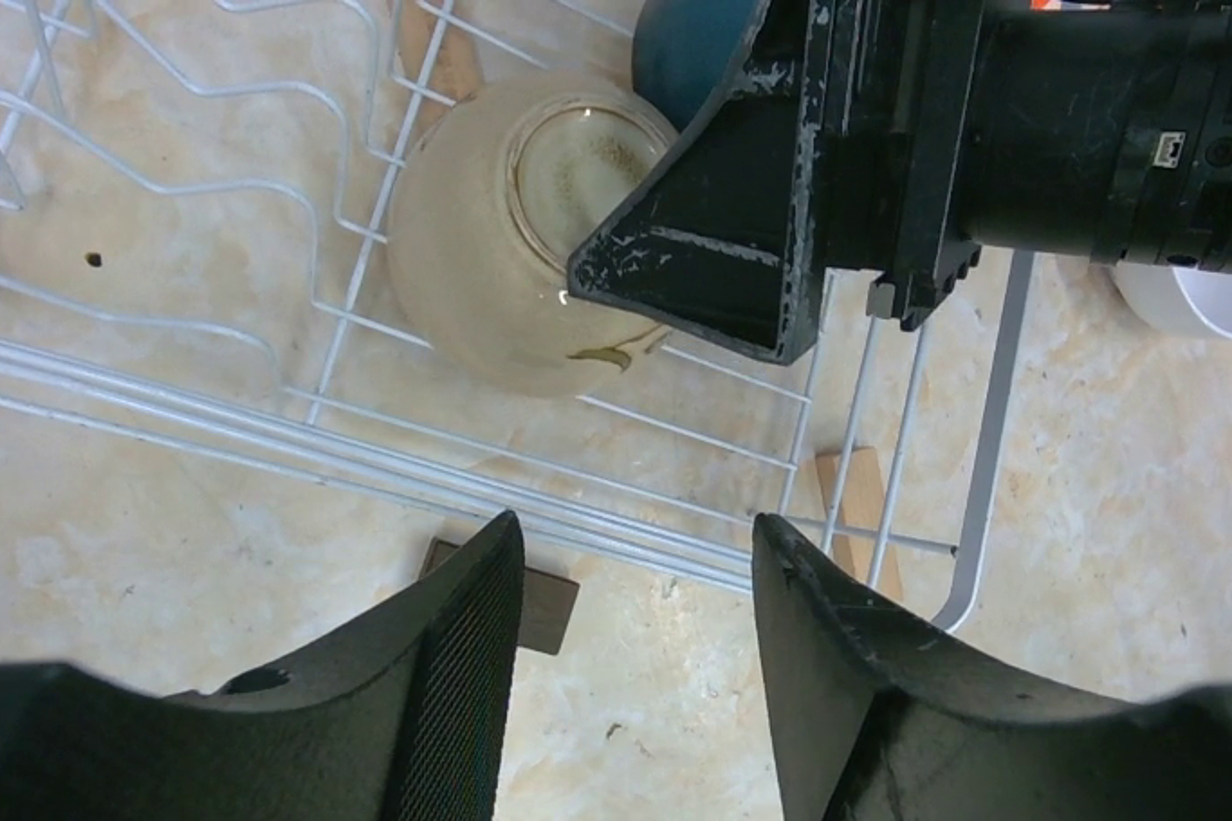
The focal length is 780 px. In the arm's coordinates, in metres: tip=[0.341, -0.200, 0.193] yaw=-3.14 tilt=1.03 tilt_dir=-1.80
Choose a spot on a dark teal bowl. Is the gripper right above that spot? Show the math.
Dark teal bowl: pixel (666, 58)
Going straight down, the gripper lands at: (479, 527)
Gap right in the image ≈ 0.054 m
Gap up in the image ≈ 0.179 m
Image right, in the arm's axes = (cos(yaw), sin(yaw)) = (cos(-3.14), sin(-3.14)) = (-1.000, -0.002)
Image up, in the arm's axes = (-sin(yaw), cos(yaw)) = (0.002, -1.000)
Move = gap right × image right + gap up × image up = 0.054 × (-1.000, -0.002) + 0.179 × (0.002, -1.000) = (-0.054, -0.179) m
Goal = tip + move = (0.341, -0.200) + (-0.054, -0.179) = (0.287, -0.379) m
Distance to move = √((-0.054)² + (-0.179)²) = 0.187 m
Lined up (within 0.02 m)? 0.187 ≥ 0.02, so no
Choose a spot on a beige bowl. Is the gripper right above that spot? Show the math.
Beige bowl: pixel (549, 145)
Going straight down, the gripper lands at: (479, 527)
Gap right in the image ≈ 0.000 m
Gap up in the image ≈ 0.115 m
Image right, in the arm's axes = (cos(yaw), sin(yaw)) = (cos(-3.14), sin(-3.14)) = (-1.000, -0.002)
Image up, in the arm's axes = (-sin(yaw), cos(yaw)) = (0.002, -1.000)
Move = gap right × image right + gap up × image up = 0.000 × (-1.000, -0.002) + 0.115 × (0.002, -1.000) = (0.000, -0.115) m
Goal = tip + move = (0.341, -0.200) + (0.000, -0.115) = (0.341, -0.315) m
Distance to move = √(0.000² + (-0.115)²) = 0.115 m
Lined up (within 0.02 m)? 0.115 ≥ 0.02, so no
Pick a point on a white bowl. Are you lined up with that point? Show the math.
White bowl: pixel (1186, 311)
Going straight down, the gripper lands at: (479, 527)
Gap right in the image ≈ 0.353 m
Gap up in the image ≈ 0.113 m
Image right, in the arm's axes = (cos(yaw), sin(yaw)) = (cos(-3.14), sin(-3.14)) = (-1.000, -0.002)
Image up, in the arm's axes = (-sin(yaw), cos(yaw)) = (0.002, -1.000)
Move = gap right × image right + gap up × image up = 0.353 × (-1.000, -0.002) + 0.113 × (0.002, -1.000) = (-0.353, -0.114) m
Goal = tip + move = (0.341, -0.200) + (-0.353, -0.114) = (-0.012, -0.314) m
Distance to move = √((-0.353)² + (-0.114)²) = 0.371 m
Lined up (within 0.02 m)? 0.371 ≥ 0.02, so no
